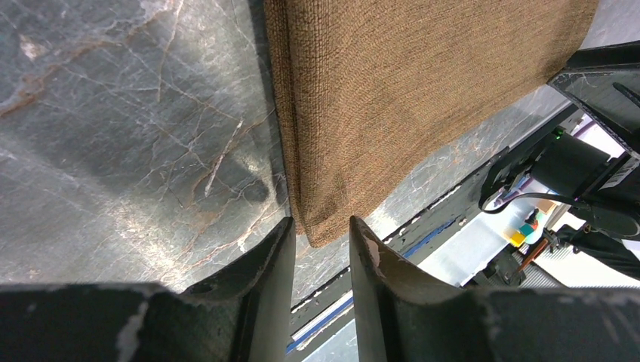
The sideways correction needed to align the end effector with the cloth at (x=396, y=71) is 3.3 cm right.
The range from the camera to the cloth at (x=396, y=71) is 14.1 cm.
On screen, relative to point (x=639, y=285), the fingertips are higher.
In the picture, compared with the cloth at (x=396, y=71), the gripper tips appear lower.
